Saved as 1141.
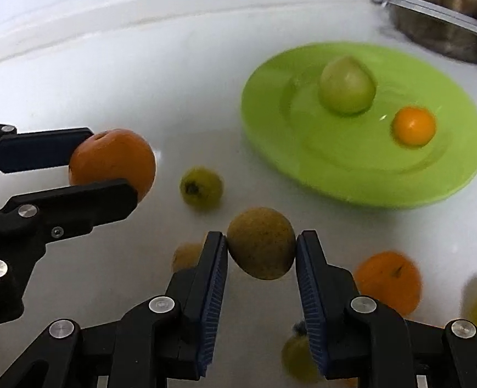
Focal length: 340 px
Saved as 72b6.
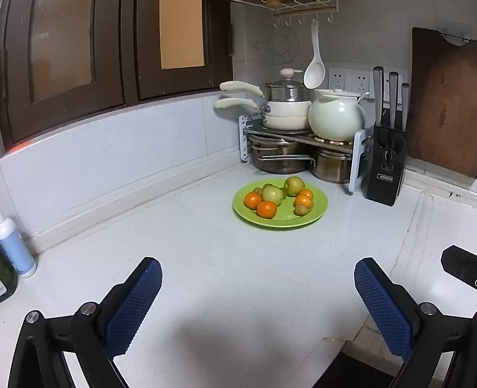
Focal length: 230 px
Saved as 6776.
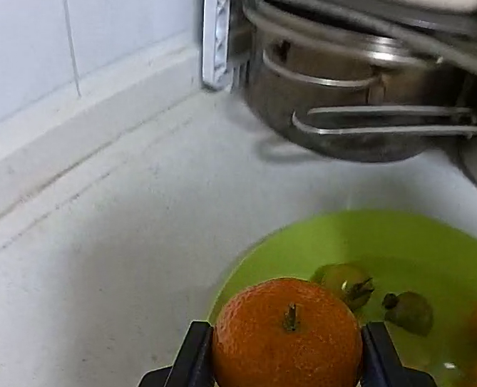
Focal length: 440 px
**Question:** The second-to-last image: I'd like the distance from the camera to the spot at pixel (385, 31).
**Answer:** Maybe 17.9 inches.

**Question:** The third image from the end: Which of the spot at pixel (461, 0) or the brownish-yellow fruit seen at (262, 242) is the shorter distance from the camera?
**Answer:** The brownish-yellow fruit seen at (262, 242), I think.

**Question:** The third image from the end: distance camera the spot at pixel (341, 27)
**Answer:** Somewhere near 15.8 inches.

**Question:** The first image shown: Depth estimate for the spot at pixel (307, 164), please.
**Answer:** About 9.3 inches.

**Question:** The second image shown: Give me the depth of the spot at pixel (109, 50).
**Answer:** Close to 18.3 inches.

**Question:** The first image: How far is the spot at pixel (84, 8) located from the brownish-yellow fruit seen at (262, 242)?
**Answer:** Straight line: 18.9 inches.

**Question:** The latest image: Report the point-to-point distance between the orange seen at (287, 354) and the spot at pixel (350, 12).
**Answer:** I get 9.8 inches.

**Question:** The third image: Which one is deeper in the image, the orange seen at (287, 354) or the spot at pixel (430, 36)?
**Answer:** Probably the spot at pixel (430, 36).

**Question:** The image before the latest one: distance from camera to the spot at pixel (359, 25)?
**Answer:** Looks like 19.9 inches.

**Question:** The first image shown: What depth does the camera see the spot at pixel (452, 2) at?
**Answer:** Depth: 11.2 inches.

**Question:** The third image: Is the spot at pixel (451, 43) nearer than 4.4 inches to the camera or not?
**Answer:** No

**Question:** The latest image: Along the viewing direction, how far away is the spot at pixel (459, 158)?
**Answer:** It's about 14.5 inches away.

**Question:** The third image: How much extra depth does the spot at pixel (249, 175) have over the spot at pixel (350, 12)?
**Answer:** Roughly 2.6 inches farther from the camera.

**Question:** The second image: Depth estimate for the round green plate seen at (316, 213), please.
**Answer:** About 18.9 inches from the camera.

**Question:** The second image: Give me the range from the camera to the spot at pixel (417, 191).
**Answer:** About 21.5 inches.

